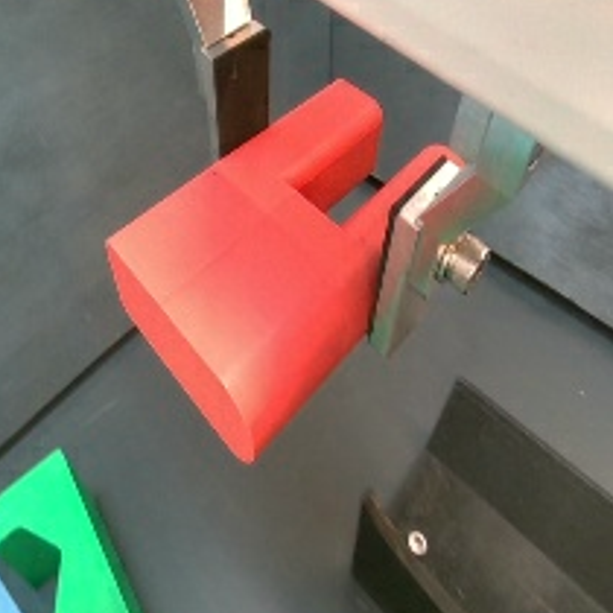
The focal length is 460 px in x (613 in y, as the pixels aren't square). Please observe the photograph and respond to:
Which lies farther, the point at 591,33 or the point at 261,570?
the point at 261,570

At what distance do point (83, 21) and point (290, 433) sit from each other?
0.273 meters

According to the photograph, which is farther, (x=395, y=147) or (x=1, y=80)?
(x=395, y=147)

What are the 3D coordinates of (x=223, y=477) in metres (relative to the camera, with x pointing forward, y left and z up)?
(0.290, 0.054, -0.083)

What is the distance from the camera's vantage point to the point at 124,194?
1.130 feet

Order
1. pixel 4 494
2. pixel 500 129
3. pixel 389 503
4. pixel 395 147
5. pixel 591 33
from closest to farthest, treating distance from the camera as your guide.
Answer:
pixel 591 33, pixel 500 129, pixel 4 494, pixel 389 503, pixel 395 147

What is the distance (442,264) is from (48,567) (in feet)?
0.835

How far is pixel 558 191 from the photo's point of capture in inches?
14.13

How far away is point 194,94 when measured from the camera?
14.93 inches

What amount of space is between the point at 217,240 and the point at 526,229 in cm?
30.6

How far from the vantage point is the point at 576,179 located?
0.354 m

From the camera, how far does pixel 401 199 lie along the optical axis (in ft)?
0.388

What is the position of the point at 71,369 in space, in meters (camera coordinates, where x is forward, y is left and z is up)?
(0.318, 0.170, -0.034)

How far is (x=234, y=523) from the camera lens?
27.4 centimetres

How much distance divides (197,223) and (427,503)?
7.92 inches

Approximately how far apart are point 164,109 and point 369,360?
219mm

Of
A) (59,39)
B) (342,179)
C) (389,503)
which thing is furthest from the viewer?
(59,39)

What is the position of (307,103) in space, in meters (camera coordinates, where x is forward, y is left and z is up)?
(0.181, 0.000, 0.059)

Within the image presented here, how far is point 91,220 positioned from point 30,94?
0.075 metres

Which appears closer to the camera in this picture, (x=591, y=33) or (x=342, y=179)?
(x=591, y=33)

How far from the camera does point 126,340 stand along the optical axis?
34.7cm

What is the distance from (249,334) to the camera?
120mm

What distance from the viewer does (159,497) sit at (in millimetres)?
282
